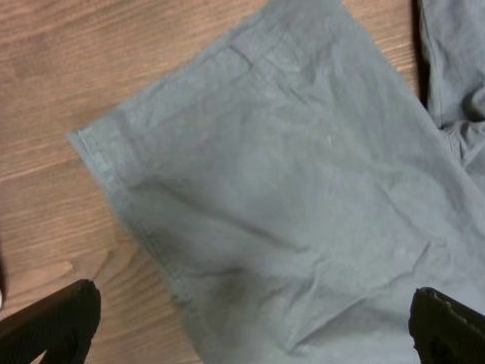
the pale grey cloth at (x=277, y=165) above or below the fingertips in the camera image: above
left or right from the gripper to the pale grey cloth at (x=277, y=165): right
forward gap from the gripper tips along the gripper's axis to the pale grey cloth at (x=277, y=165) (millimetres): 218
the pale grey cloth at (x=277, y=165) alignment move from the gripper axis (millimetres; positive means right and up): [20, -50]
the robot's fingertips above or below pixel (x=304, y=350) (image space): above
